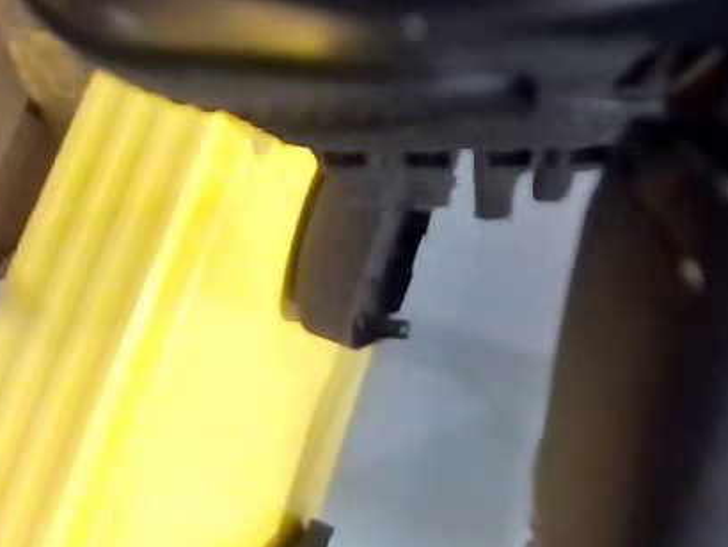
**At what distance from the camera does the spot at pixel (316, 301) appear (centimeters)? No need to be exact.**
30 cm

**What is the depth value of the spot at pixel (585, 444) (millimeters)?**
64 mm

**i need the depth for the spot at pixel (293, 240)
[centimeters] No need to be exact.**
29 cm

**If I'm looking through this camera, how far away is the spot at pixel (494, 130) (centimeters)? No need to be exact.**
6 cm

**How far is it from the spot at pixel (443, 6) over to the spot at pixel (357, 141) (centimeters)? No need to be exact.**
3 cm

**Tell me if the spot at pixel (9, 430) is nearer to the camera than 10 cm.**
no

